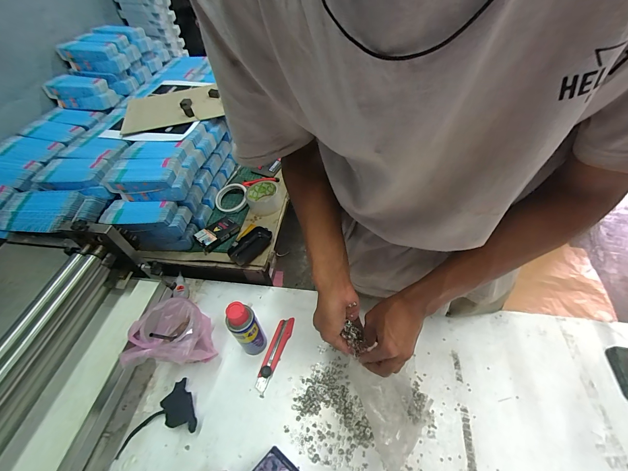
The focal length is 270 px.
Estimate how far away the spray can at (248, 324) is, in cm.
53.2
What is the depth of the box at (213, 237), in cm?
67.5
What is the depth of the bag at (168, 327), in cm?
52.5
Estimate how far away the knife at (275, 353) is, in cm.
57.9
